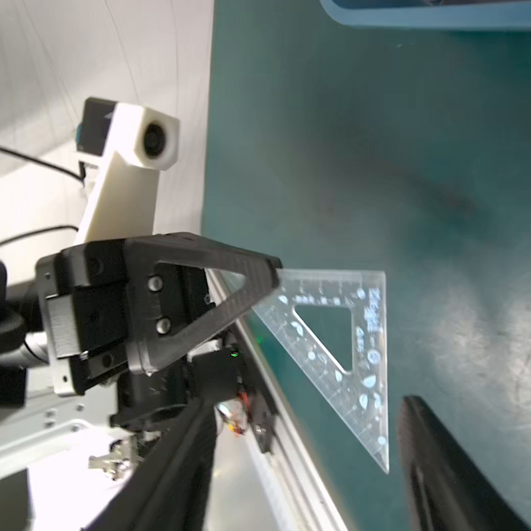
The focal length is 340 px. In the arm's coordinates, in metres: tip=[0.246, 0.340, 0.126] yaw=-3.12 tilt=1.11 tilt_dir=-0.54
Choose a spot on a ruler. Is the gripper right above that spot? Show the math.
Ruler: pixel (369, 351)
Going straight down, the gripper lands at: (523, 353)
Gap right in the image ~ -0.024 m
Gap up in the image ~ 0.006 m
Image right, in the arm's axes = (cos(yaw), sin(yaw)) = (cos(-3.12), sin(-3.12)) = (-1.000, -0.022)
Image up, in the arm's axes = (-sin(yaw), cos(yaw)) = (0.022, -1.000)
Move = gap right * image right + gap up * image up = -0.024 * (-1.000, -0.022) + 0.006 * (0.022, -1.000) = (0.024, -0.005) m
New position = tip + move = (0.246, 0.340) + (0.024, -0.005) = (0.270, 0.335) m
Length of the move = sqrt(0.024**2 + (-0.005)**2) = 0.025 m
Lined up (within 0.02 m)? 0.025 >= 0.02, so no
